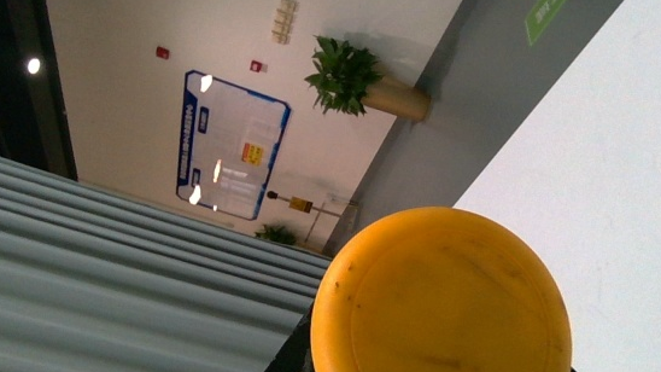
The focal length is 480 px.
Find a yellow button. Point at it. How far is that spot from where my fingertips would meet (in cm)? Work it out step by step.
Where the fingertips would meet: pixel (396, 315), depth ≈ 10.0 cm
Yellow button: pixel (442, 337), depth ≈ 6.9 cm
Forward = object depth - fingertip depth = 6.9 - 10.0 = -3.1 cm
Right of the fingertips ≈ 0.4 cm
Down from the fingertips ≈ -0.4 cm
Straight-line distance = √(forward² + right² + down²) = √((-3.1)² + 0.4² + (-0.4)²) = 3.2 cm
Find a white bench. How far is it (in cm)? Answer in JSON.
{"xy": [648, 153], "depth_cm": 39.6}
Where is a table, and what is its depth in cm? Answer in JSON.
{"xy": [648, 129], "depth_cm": 40.4}
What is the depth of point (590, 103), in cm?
49.5
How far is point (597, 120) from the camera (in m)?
0.476
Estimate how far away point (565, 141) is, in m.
0.520
